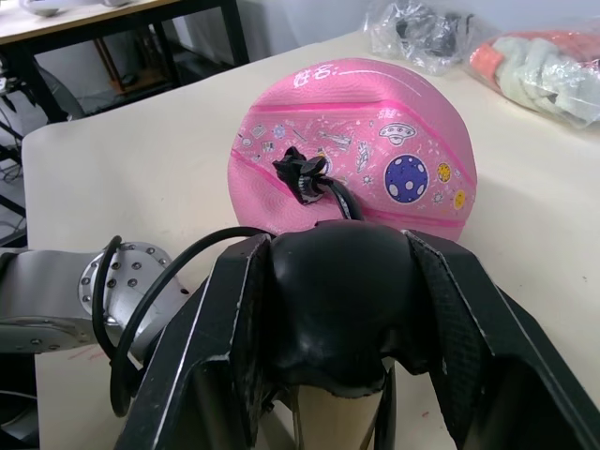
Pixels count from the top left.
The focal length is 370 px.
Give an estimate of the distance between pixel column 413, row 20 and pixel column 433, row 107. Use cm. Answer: about 51.7 cm
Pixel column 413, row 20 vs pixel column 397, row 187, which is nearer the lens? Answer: pixel column 397, row 187
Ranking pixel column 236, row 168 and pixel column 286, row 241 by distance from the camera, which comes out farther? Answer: pixel column 236, row 168
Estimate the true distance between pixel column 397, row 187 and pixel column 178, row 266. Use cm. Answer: about 13.1 cm
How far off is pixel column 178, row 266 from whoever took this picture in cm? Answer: about 20.4 cm
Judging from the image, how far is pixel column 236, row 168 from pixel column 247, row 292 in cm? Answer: about 22.0 cm
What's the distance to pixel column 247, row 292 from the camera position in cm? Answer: about 6.8 cm
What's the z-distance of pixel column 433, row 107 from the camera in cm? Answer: about 22.4 cm
